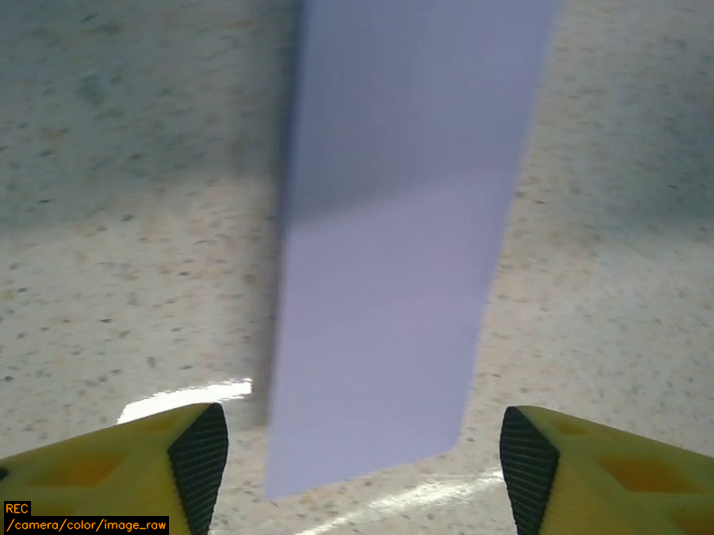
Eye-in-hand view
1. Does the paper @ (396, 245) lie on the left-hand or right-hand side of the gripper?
Right.
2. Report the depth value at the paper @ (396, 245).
18 cm.
